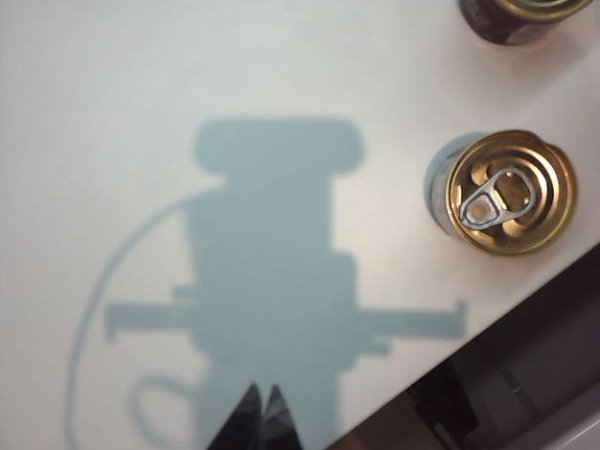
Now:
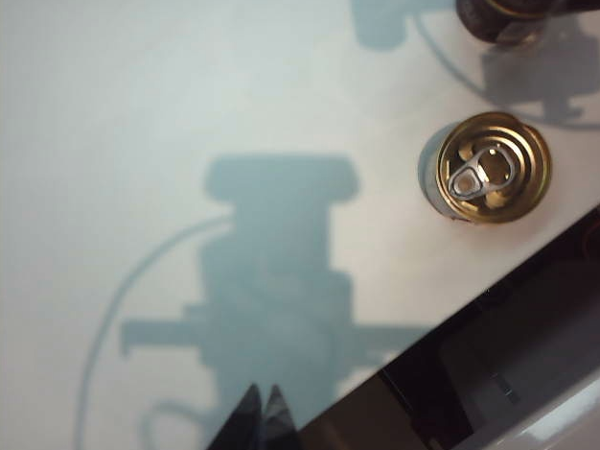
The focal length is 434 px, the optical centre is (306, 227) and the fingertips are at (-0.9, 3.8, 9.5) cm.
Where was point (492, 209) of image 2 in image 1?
[508, 239]
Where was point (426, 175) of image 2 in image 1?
[434, 196]
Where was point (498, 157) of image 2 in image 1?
[517, 180]
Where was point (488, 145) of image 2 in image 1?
[505, 167]
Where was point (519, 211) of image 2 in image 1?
[538, 243]
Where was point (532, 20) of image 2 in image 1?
[548, 22]
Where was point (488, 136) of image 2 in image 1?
[505, 156]
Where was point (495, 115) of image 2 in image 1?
[513, 133]
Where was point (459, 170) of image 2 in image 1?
[472, 196]
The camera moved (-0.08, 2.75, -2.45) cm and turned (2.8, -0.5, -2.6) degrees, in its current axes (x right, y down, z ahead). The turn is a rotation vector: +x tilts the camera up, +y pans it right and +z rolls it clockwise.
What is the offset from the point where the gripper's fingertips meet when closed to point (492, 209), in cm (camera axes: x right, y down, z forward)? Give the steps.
Match in image 1: (508, 239)
Lens distortion: small
With the camera's turn undone = (508, 239) rotated by (-2.8, 0.5, 2.6) degrees = (512, 270)
Parallax in y = 270 - 209 = 61 px
Pixels from centre = 270 - 227 = 43 px
Depth = (focal length × move down - pixels from centre × move ahead) / parallax = (434 × 2.75 - 43 × (-2.45)) / 61 = (1193.5 - (-105.35)) / 61 = 1298.85 / 61 = 21.3 cm
Right of the camera = (x - centre x) × depth / focal length = (492 - 306) × 21.3 / 434 = 9.1 cm
Down from the camera = (y - centre y) × depth / focal length = (209 - 227) × 21.3 / 434 = -0.9 cm
From the fingertips = (right, down, depth) - fingertips = (9.1, -0.9, 21.3) - (-0.9, 3.8, 9.5) = (10.0, -4.7, 11.8) cm
If I closed now, would that point be between the fingertips? no
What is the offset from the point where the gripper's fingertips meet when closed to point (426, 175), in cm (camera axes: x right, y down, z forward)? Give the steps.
Match in image 1: (434, 196)
Lens distortion: small
With the camera's turn undone = (434, 196) rotated by (-2.8, 0.5, 2.6) degrees = (439, 223)
Parallax in y = 223 - 175 = 48 px
Pixels from centre = 223 - 227 = -4 px
Depth = (focal length × move down - pixels from centre × move ahead) / parallax = (434 × 2.75 - (-4) × (-2.45)) / 48 = (1193.5 - 9.8) / 48 = 1183.7 / 48 = 24.7 cm
Right of the camera = (x - centre x) × depth / focal length = (426 - 306) × 24.7 / 434 = 6.8 cm
Down from the camera = (y - centre y) × depth / focal length = (175 - 227) × 24.7 / 434 = -3.0 cm
From the fingertips = (right, down, depth) - fingertips = (6.8, -3.0, 24.7) - (-0.9, 3.8, 9.5) = (7.7, -6.8, 15.2) cm
If I closed now, would that point be between the fingertips? no
